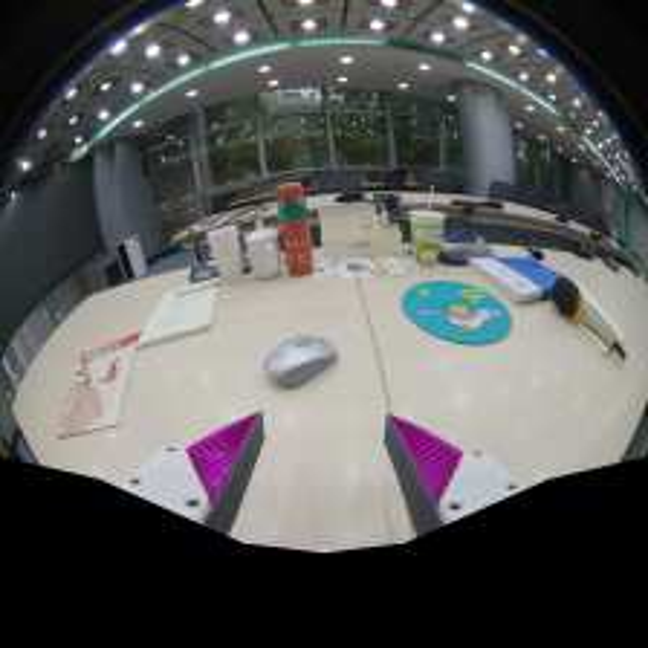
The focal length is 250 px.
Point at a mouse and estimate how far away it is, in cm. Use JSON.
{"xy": [296, 360], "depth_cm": 31.0}
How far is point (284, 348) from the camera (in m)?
0.33
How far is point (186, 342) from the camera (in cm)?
42.0
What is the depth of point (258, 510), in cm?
18.0
